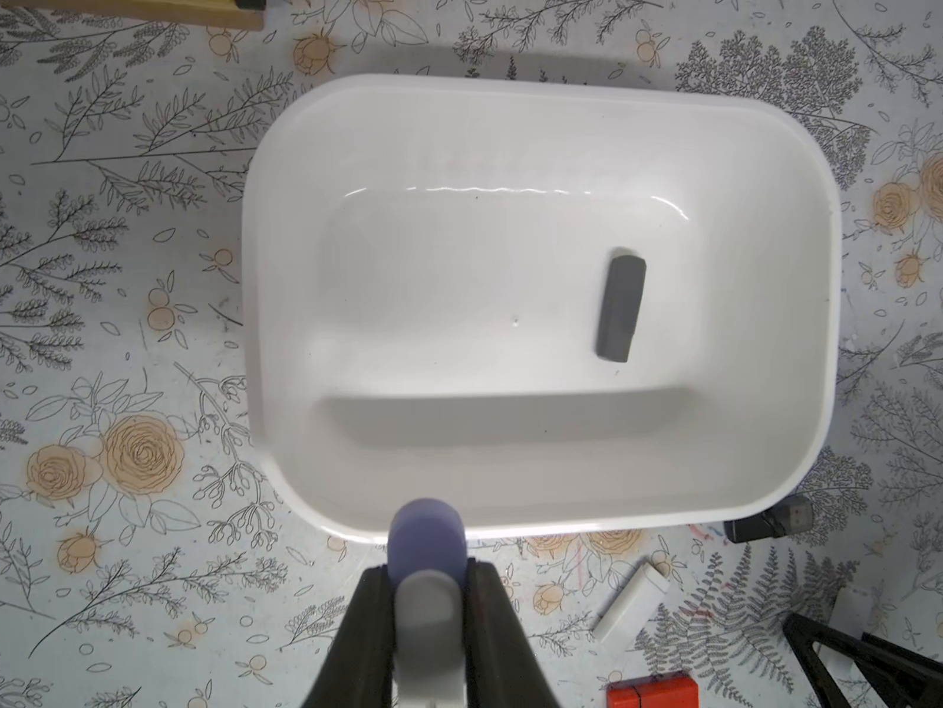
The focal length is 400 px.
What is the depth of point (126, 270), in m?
0.19
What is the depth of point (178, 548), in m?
0.20
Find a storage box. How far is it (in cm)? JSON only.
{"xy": [260, 294], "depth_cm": 15.2}
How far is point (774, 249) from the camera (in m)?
0.21
